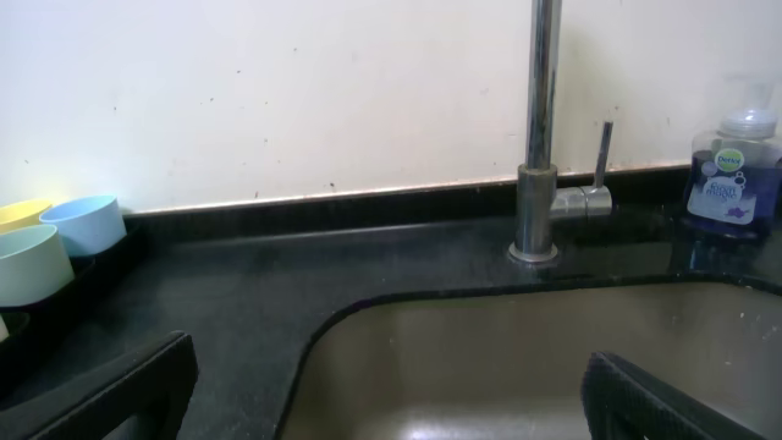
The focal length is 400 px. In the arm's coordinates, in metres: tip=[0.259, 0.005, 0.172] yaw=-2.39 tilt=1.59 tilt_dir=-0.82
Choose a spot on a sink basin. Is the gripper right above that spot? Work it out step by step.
Sink basin: at (460, 368)
Spot straight below the gripper: below the image
Offset right in the image ≈ 0.031 m
Offset up in the image ≈ 0.235 m
Image right, in the arm's axes = (cos(yaw), sin(yaw)) = (cos(-2.39), sin(-2.39)) = (-0.731, -0.683)
Image up, in the arm's axes = (-sin(yaw), cos(yaw)) = (0.683, -0.731)
Move = offset right * image right + offset up * image up = 0.031 * (-0.731, -0.683) + 0.235 * (0.683, -0.731) = (0.138, -0.193) m
New position = tip + move = (0.259, 0.005) + (0.138, -0.193) = (0.397, -0.188) m
Length of the move = sqrt(0.138^2 + (-0.193)^2) = 0.237 m
Lined up (within 0.02 m)? 0.237 >= 0.02, so no
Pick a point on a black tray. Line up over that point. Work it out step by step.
Black tray: at (42, 322)
Spot straight below the gripper: below the image
Offset right in the image ≈ -0.344 m
Offset up in the image ≈ 0.204 m
Image right, in the arm's axes = (cos(yaw), sin(yaw)) = (cos(-2.39), sin(-2.39)) = (-0.731, -0.683)
Image up, in the arm's axes = (-sin(yaw), cos(yaw)) = (0.683, -0.731)
Move = offset right * image right + offset up * image up = -0.344 * (-0.731, -0.683) + 0.204 * (0.683, -0.731) = (0.391, 0.086) m
New position = tip + move = (0.259, 0.005) + (0.391, 0.086) = (0.650, 0.091) m
Length of the move = sqrt(0.391^2 + 0.086^2) = 0.400 m
Already lined up (within 0.02 m)? 0.400 >= 0.02, so no
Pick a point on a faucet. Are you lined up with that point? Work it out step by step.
Faucet: at (546, 203)
Spot straight below the gripper: below the image
Offset right in the image ≈ 0.132 m
Offset up in the image ≈ 0.286 m
Image right, in the arm's axes = (cos(yaw), sin(yaw)) = (cos(-2.39), sin(-2.39)) = (-0.731, -0.683)
Image up, in the arm's axes = (-sin(yaw), cos(yaw)) = (0.683, -0.731)
Move = offset right * image right + offset up * image up = 0.132 * (-0.731, -0.683) + 0.286 * (0.683, -0.731) = (0.099, -0.299) m
New position = tip + move = (0.259, 0.005) + (0.099, -0.299) = (0.358, -0.294) m
Length of the move = sqrt(0.099^2 + (-0.299)^2) = 0.315 m
Lined up (within 0.02 m)? 0.315 >= 0.02, so no
